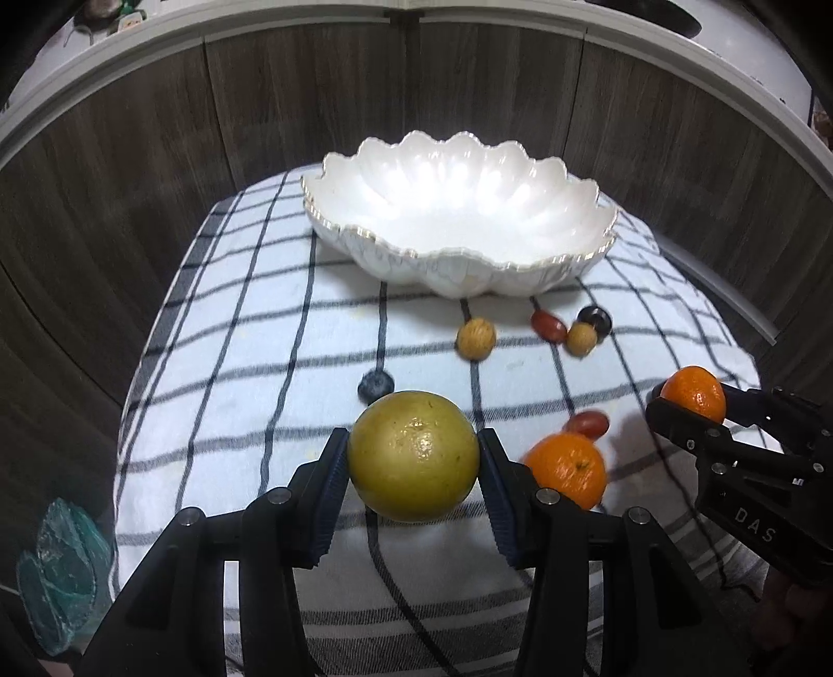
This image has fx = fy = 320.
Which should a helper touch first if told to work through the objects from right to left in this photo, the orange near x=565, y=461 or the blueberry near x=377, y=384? The orange.
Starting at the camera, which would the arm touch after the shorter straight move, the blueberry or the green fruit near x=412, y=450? The green fruit.
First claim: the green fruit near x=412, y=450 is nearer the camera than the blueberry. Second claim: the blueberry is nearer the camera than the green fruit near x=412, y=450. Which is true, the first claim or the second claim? The first claim.
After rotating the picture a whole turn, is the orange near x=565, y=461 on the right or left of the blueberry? Right.
